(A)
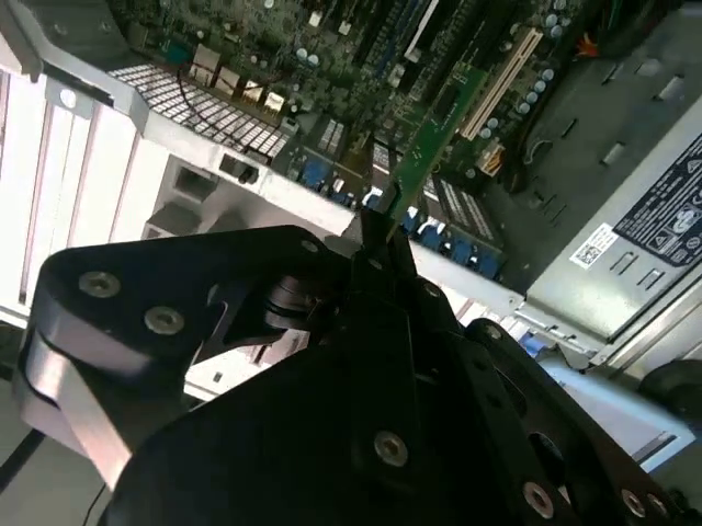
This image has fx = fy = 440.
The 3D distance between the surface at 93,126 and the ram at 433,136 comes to 0.355 m.
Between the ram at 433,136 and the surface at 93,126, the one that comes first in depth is the ram at 433,136.
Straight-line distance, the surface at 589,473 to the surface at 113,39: 0.334 m.
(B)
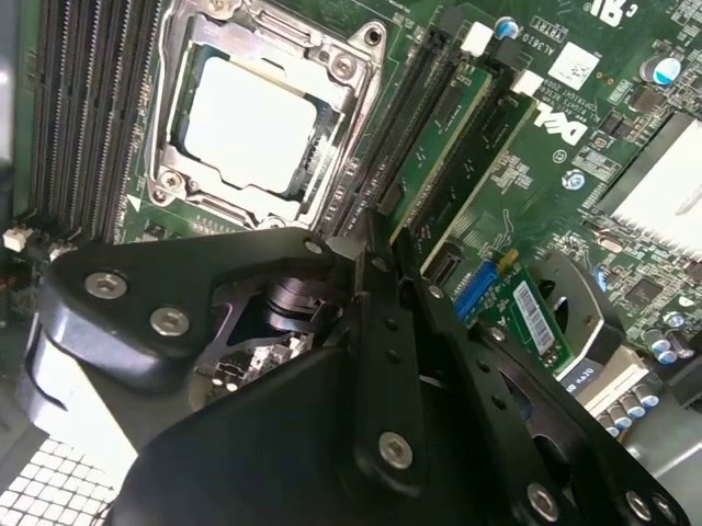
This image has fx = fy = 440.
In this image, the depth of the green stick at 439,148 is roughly 0.150 m.
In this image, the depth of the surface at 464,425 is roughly 0.084 m.
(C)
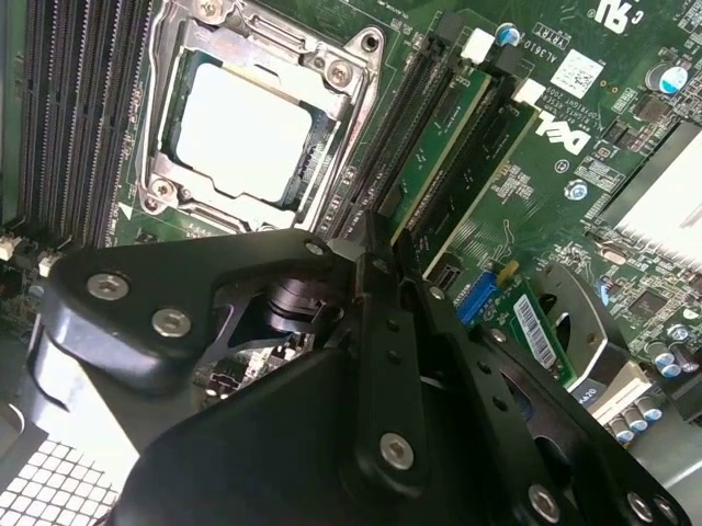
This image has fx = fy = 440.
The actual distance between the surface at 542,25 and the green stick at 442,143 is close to 0.048 m.
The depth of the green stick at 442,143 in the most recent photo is 0.147 m.
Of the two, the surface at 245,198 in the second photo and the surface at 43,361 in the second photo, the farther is the surface at 245,198 in the second photo.
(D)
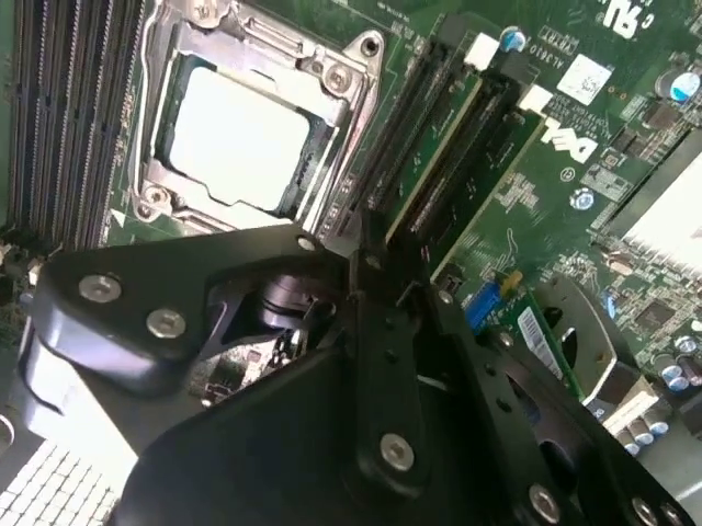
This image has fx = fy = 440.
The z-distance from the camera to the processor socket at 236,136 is 0.151 m.
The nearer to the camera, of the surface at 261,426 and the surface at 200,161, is the surface at 261,426.
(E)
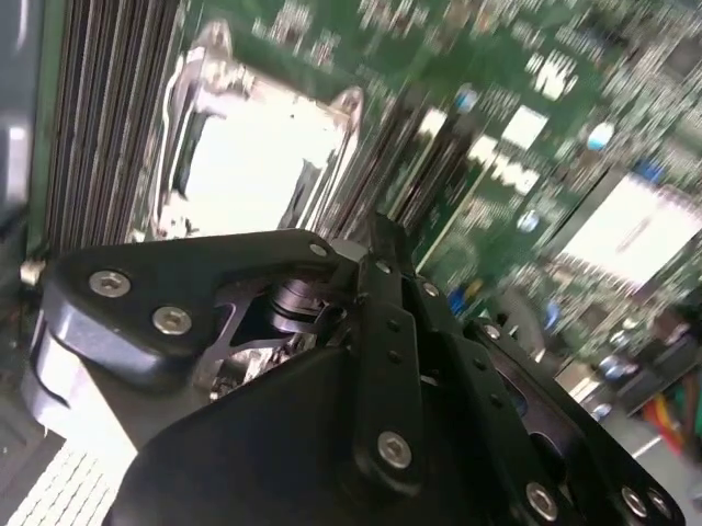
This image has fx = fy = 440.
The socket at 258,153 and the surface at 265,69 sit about 0.033 m from each other.
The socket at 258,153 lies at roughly 0.178 m from the camera.
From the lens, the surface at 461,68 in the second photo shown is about 0.150 m away.
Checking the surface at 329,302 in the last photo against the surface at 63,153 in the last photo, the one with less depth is the surface at 329,302 in the last photo.
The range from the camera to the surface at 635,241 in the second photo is 0.180 m.
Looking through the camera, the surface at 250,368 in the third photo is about 0.226 m away.
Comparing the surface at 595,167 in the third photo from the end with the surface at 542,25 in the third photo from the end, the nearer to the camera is the surface at 542,25 in the third photo from the end.
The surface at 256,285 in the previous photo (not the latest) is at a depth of 0.104 m.
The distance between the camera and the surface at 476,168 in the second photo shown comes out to 0.145 m.
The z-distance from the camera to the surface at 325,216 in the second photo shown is 0.184 m.
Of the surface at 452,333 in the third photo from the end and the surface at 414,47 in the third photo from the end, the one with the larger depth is the surface at 414,47 in the third photo from the end.
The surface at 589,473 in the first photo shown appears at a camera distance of 0.088 m.
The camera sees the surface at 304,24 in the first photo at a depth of 0.319 m.
